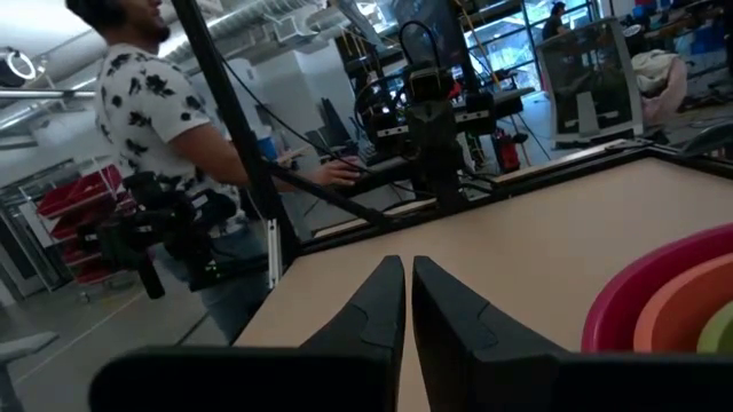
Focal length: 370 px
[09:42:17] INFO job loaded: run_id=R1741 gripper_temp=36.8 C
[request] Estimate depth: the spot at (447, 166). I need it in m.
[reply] ~0.727 m
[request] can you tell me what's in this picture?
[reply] it's a tilted view past a black gripper over a tan tabletop with some colourful nested bowls at the right, and a person in a patterned shirt standing by robot gear in a workshop-like room.
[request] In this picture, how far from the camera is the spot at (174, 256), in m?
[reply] ~0.877 m
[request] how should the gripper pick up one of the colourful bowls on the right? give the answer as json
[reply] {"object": "nested bowls", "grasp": "pinch the rim of one bowl with a finger on each side of its wall", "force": "gentle", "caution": "lift slowly so the other bowls don't come along or tip"}
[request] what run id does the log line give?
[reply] the run id in the log is R1741.
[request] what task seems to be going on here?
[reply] probably handling nested bowls
